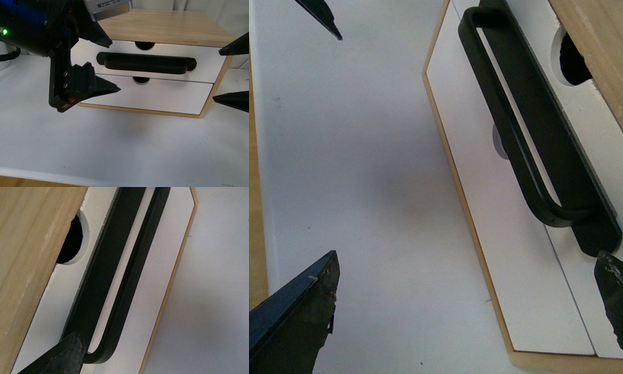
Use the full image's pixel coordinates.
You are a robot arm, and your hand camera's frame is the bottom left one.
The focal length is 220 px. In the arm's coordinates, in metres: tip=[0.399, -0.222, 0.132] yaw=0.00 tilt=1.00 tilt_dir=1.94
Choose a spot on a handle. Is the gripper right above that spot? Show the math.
Handle: pixel (94, 293)
Spot straight below the gripper: (231, 371)
Error right in the picture ~ -0.066 m
Error up in the picture ~ 0.044 m
Picture right, in the arm's axes = (cos(yaw), sin(yaw)) = (cos(0.00), sin(0.00)) = (1.000, 0.000)
Picture up, in the arm's axes = (-sin(yaw), cos(yaw)) = (0.000, 1.000)
Move = error right * picture right + error up * picture up = -0.066 * (1.000, 0.000) + 0.044 * (0.000, 1.000) = (-0.066, 0.044) m
Target = tip + move = (0.399, -0.222) + (-0.066, 0.044) = (0.333, -0.178) m
Length of the move = sqrt((-0.066)**2 + 0.044**2) = 0.079 m
Lined up (within 0.02 m)? 0.079 >= 0.02, so no
